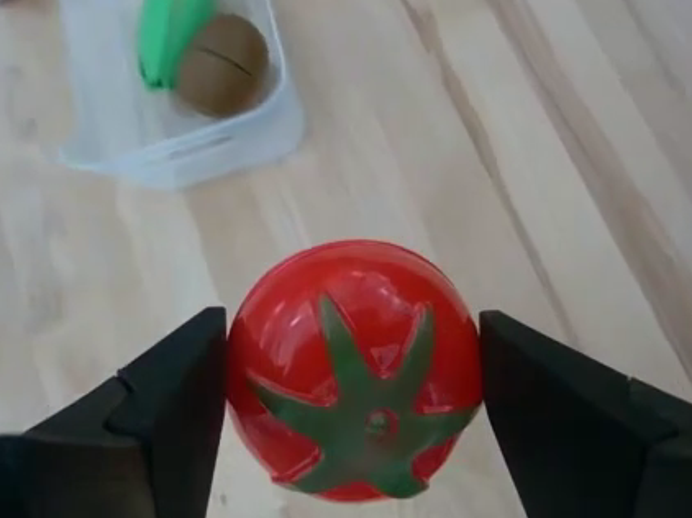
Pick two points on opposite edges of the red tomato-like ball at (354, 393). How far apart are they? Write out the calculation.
Physical size ≈ 5.0 cm
Edge pixels: (341, 242), (364, 500)
Size in pixels = sqrt((364 - 341)^2 + (500 - 242)^2) = 259 px
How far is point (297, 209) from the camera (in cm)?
34.7
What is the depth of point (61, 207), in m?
0.388
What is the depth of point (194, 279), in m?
0.355
